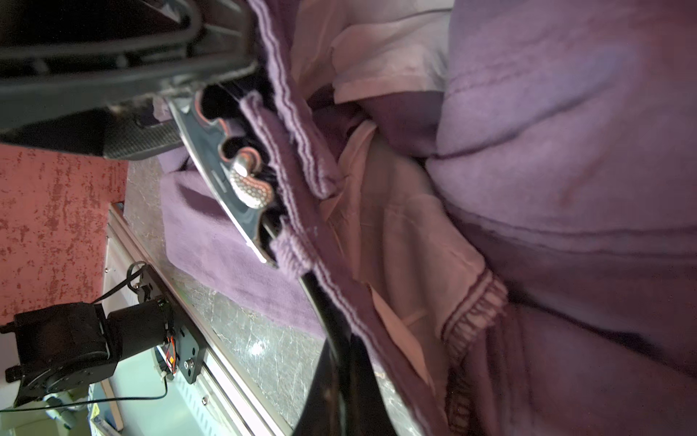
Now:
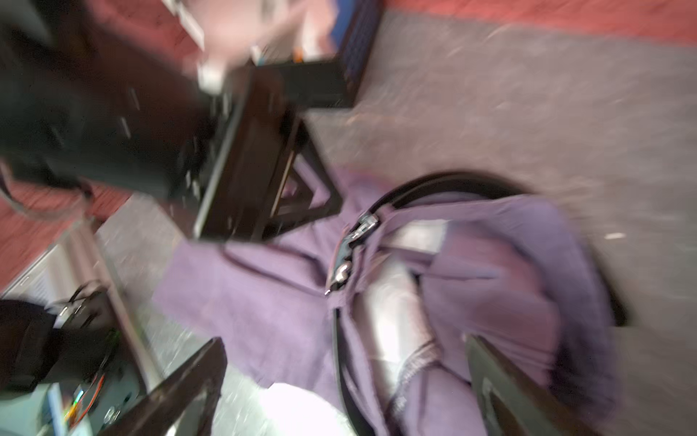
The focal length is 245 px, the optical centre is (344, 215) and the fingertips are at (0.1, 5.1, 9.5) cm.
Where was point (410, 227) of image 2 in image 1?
[384, 53]
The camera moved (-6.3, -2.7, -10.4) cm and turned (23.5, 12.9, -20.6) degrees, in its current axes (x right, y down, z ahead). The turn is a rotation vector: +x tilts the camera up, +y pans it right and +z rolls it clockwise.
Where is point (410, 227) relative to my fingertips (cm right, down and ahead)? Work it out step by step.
In image 1: (384, 53)
Lens distortion: small
With the camera's turn undone = (384, 53) rotated by (-23.5, -12.9, 20.6) degrees = (356, 183)
Parallax in x = 356 - 410 = -54 px
Pixels from centre = 356 - 344 = 12 px
Depth = (focal length · move right - pixels from centre · move ahead) / parallax = (245 · (-6.3) - 12 · (-10.4)) / (-54) = (-1543.5 - (-124.8)) / (-54) = -1418.7 / (-54) = 26.3 cm
Right of the camera = (x - centre x) · depth / focal length = (410 - 344) · 26.3 / 245 = 7.1 cm
Down from the camera = (y - centre y) · depth / focal length = (227 - 215) · 26.3 / 245 = 1.3 cm
From the fingertips = (right, down, depth) - fingertips = (7.1, 1.3, 26.3) - (0.1, 5.1, 9.5) = (7.0, -3.8, 16.8) cm
Between the fingers? no
